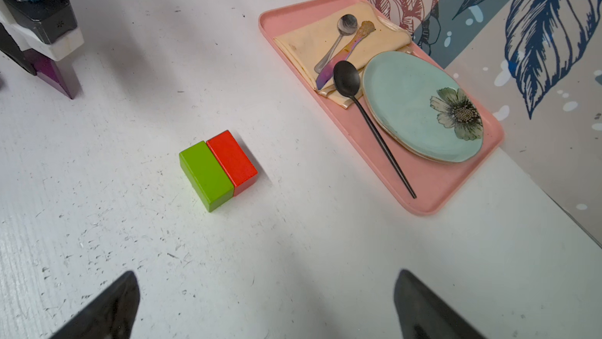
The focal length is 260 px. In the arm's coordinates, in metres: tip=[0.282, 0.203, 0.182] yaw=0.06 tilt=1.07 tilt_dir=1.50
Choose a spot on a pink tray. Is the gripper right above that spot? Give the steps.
Pink tray: pixel (435, 179)
Where the gripper would land: (222, 307)
Error right in the picture ~ 0.272 m
Error up in the picture ~ 0.143 m
Picture right, in the arm's axes = (cos(yaw), sin(yaw)) = (cos(0.06), sin(0.06)) = (0.998, 0.060)
Picture up, in the arm's axes = (-sin(yaw), cos(yaw)) = (-0.060, 0.998)
Move = error right * picture right + error up * picture up = 0.272 * (0.998, 0.060) + 0.143 * (-0.060, 0.998) = (0.263, 0.159) m
Goal = tip + move = (0.282, 0.203) + (0.263, 0.159) = (0.545, 0.362) m
Distance to move = sqrt(0.263**2 + 0.159**2) = 0.307 m
Lined up (within 0.02 m)? 0.307 >= 0.02, so no
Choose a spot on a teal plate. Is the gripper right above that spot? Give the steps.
Teal plate: pixel (422, 108)
Where the gripper would land: (222, 307)
Error right in the picture ~ 0.285 m
Error up in the picture ~ 0.253 m
Picture right, in the arm's axes = (cos(yaw), sin(yaw)) = (cos(0.06), sin(0.06)) = (0.998, 0.060)
Picture up, in the arm's axes = (-sin(yaw), cos(yaw)) = (-0.060, 0.998)
Move = error right * picture right + error up * picture up = 0.285 * (0.998, 0.060) + 0.253 * (-0.060, 0.998) = (0.269, 0.270) m
Goal = tip + move = (0.282, 0.203) + (0.269, 0.270) = (0.551, 0.473) m
Distance to move = sqrt(0.269**2 + 0.270**2) = 0.381 m
Lined up (within 0.02 m)? 0.381 >= 0.02, so no
